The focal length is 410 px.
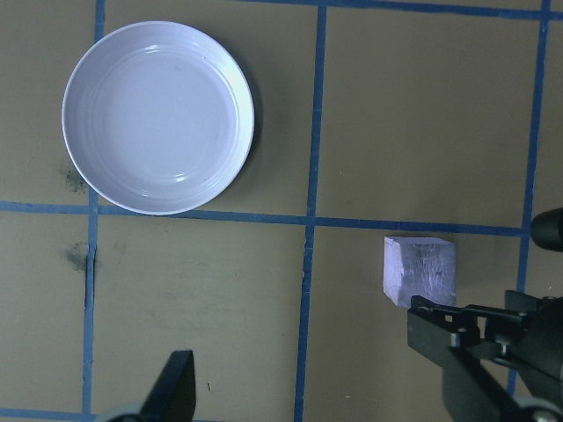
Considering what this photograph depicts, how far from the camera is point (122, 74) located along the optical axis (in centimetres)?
43.6

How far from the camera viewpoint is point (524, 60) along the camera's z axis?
1.457 feet

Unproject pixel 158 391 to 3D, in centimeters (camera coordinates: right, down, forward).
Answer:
(-3.7, 5.3, 11.7)

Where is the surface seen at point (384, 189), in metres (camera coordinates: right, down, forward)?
(0.109, -0.021, 0.450)

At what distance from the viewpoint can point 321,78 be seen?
1.455ft

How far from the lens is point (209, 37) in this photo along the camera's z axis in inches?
16.39

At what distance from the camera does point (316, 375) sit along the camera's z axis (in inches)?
18.08

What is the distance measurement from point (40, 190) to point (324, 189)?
0.31m

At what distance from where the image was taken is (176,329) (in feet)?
1.50

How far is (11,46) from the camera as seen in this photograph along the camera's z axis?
440 millimetres

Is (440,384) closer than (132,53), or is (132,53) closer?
(132,53)

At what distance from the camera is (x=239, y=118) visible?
437 millimetres

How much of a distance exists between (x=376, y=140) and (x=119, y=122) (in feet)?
0.92

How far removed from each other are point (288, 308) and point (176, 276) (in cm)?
13.0

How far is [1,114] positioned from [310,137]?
34.0 cm

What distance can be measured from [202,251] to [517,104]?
1.257 ft

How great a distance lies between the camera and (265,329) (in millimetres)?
456

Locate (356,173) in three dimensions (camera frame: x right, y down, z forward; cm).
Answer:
(7.7, -3.8, 44.9)

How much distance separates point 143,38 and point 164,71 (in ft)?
0.12
